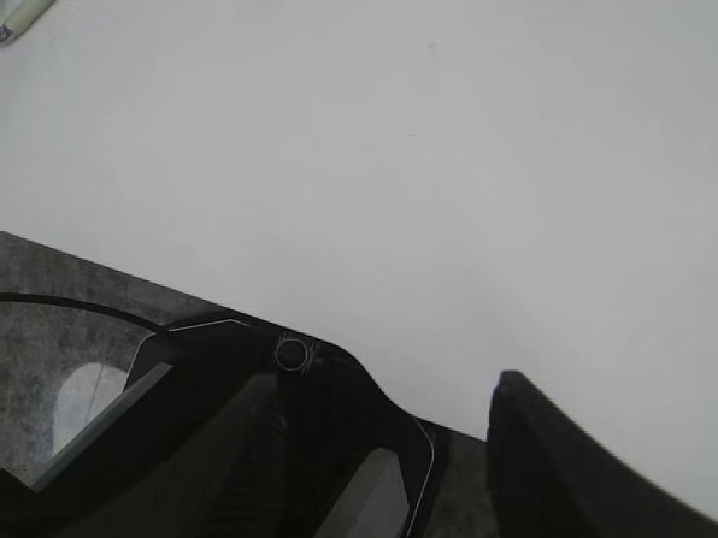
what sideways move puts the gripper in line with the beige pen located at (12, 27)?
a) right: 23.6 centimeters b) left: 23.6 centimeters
b
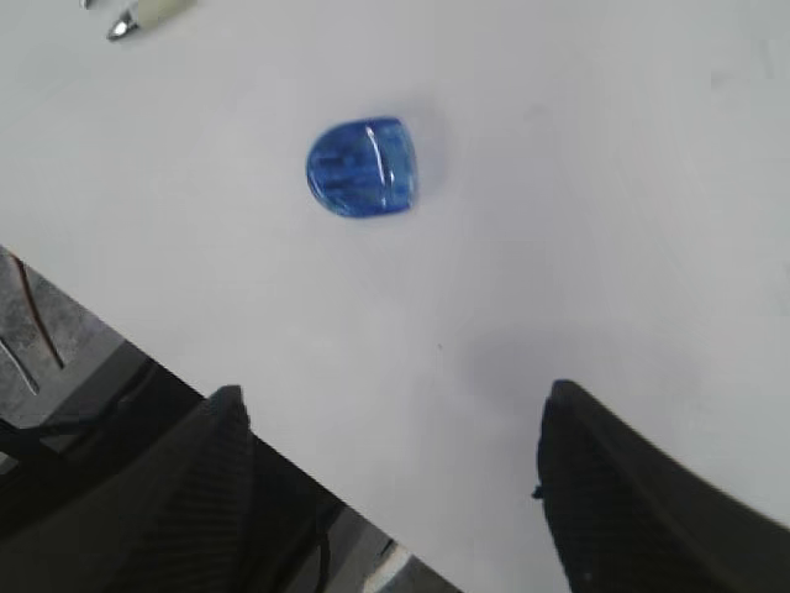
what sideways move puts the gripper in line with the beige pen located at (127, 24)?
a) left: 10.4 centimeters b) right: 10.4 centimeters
a
